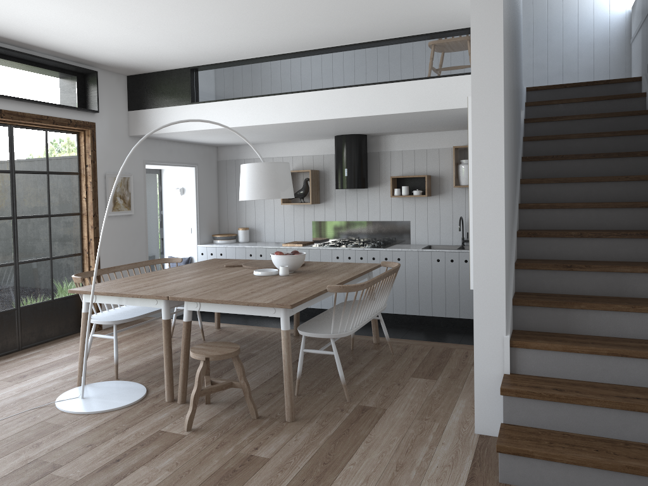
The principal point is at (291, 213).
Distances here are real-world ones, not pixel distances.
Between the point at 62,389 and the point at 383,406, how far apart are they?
239 centimetres

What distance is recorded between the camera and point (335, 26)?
15.6 feet

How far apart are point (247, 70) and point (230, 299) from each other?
303 cm

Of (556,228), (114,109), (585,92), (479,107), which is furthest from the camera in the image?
(114,109)

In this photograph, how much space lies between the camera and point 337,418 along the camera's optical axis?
3.55 meters

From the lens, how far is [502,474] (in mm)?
2722

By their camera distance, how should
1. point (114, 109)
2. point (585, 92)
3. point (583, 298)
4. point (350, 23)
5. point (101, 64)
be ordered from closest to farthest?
1. point (583, 298)
2. point (350, 23)
3. point (585, 92)
4. point (101, 64)
5. point (114, 109)

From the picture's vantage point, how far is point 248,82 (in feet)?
19.4

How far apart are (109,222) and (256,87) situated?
2.21 meters

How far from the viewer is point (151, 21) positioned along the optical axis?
4.49 meters

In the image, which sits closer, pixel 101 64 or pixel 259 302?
pixel 259 302

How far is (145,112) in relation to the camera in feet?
21.0

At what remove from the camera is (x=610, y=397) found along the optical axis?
279 cm

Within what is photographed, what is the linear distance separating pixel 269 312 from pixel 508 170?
174 centimetres

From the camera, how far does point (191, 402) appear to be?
345cm

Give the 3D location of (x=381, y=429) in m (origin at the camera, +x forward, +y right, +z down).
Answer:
(3.37, 0.54, 1.31)

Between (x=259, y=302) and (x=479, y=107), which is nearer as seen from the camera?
(x=479, y=107)

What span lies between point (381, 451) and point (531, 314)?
48.3 inches

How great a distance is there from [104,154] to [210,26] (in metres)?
2.21

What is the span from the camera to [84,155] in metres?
5.99

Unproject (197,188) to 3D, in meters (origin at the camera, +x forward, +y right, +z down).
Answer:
(7.76, -1.32, -0.34)

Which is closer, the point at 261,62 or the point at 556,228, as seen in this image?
the point at 556,228

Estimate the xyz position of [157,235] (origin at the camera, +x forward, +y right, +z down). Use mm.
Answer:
(7918, -1895, 312)
